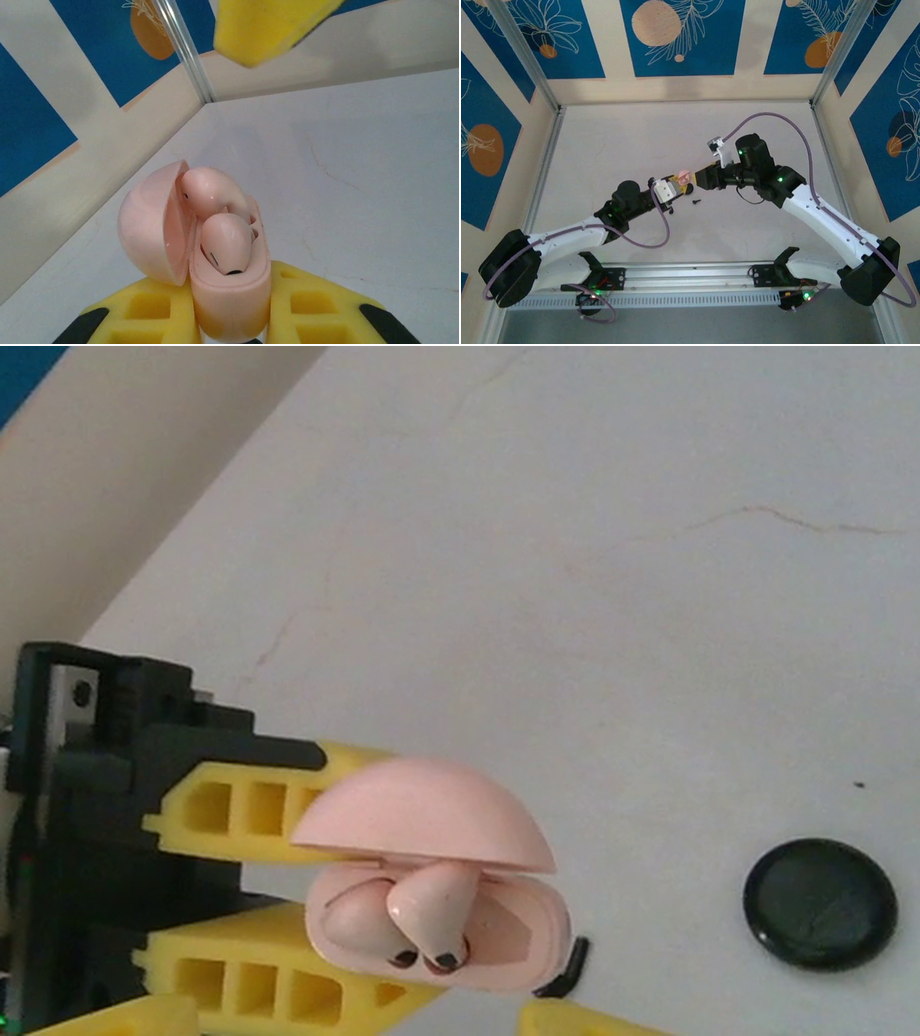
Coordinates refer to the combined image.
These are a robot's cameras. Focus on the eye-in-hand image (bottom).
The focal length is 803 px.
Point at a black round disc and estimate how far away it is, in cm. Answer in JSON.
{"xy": [819, 903], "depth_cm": 28.7}
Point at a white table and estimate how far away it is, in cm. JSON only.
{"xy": [717, 626], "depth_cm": 37.1}
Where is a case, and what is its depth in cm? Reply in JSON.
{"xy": [503, 953], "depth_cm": 12.0}
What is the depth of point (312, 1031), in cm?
14.5
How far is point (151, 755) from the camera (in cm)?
15.8
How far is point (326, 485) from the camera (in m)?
0.58
